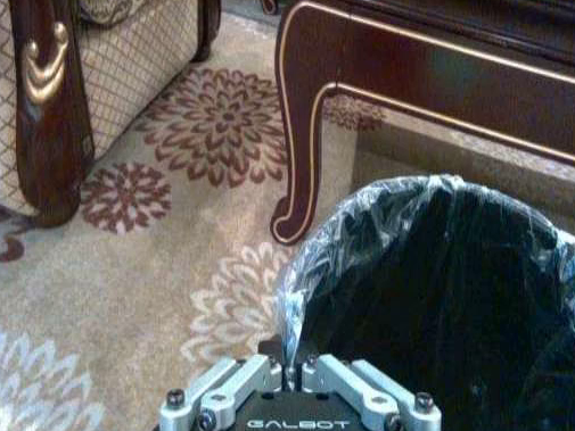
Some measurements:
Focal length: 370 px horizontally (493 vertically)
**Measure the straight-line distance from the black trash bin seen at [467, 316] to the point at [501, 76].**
roughly 19.3 in

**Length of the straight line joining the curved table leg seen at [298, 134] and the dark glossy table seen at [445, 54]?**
roughly 10.9 in

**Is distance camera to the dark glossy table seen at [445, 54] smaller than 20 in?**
no

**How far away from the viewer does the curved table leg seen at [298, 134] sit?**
roughly 29.3 in

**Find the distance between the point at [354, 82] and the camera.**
roughly 26.7 in

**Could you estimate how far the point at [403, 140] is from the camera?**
roughly 51.2 in

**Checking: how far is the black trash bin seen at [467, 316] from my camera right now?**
roughly 9.9 in

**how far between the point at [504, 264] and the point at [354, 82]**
roughly 19.1 in

